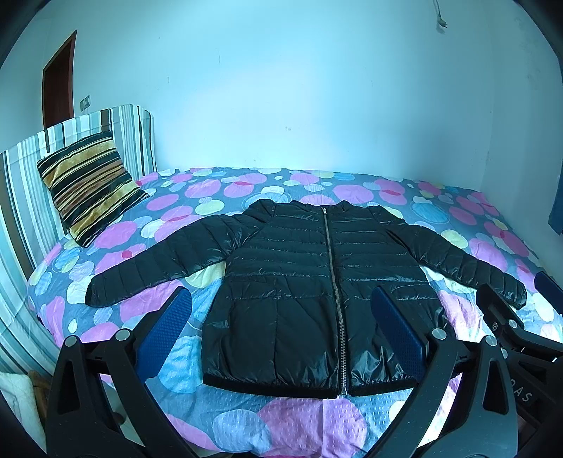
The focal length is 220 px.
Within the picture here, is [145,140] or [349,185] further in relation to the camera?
[145,140]

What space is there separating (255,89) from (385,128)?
62.1 cm

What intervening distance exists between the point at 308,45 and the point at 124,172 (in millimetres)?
986

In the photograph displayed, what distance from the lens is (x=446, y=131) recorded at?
0.76 metres

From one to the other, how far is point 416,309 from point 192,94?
3.976ft

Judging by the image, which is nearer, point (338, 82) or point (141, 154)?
point (338, 82)

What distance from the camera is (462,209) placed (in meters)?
0.68

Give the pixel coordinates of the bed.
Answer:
(291, 419)

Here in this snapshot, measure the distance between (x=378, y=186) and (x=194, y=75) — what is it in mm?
1022

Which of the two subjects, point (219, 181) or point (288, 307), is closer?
point (288, 307)

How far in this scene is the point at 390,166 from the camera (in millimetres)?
922

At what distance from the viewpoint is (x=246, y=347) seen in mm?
258

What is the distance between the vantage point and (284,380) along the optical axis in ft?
0.71

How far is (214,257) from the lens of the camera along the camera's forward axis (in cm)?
46.2

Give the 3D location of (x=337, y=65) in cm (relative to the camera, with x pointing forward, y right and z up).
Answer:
(72.9, 24.0, 70.4)

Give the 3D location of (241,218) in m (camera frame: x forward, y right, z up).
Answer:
(0.572, -0.107, 0.025)

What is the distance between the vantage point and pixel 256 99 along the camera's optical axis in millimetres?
868

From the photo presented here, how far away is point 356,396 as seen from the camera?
203mm
